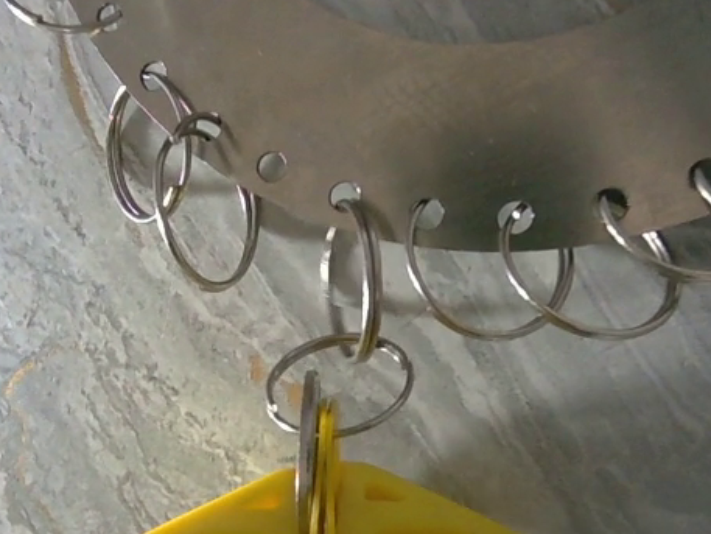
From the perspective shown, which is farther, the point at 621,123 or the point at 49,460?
the point at 49,460

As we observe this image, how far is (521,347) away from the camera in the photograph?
0.297 feet

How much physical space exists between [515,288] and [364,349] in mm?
24

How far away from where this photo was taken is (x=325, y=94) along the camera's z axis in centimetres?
8.7

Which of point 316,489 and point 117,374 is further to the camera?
point 117,374

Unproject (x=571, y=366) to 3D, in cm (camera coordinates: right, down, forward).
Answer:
(3.1, 1.4, 8.9)

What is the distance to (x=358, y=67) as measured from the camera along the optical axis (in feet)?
0.280

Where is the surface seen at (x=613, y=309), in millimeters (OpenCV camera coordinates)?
(36, 6, 87)

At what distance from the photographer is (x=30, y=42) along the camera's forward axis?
10.1 cm

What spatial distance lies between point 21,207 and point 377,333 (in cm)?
6.8

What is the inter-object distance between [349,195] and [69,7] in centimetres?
5.9

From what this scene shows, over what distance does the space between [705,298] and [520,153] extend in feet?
0.105

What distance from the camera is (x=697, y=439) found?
0.087m

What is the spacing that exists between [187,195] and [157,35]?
0.99 inches

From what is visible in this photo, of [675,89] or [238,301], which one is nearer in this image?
[675,89]

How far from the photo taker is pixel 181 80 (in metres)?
0.092

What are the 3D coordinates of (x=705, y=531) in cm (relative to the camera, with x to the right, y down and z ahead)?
(4.9, 3.7, 8.8)

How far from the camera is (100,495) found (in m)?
0.109

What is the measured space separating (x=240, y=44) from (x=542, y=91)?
4.4cm

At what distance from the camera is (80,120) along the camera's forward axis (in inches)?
3.97

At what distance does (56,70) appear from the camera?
101 millimetres
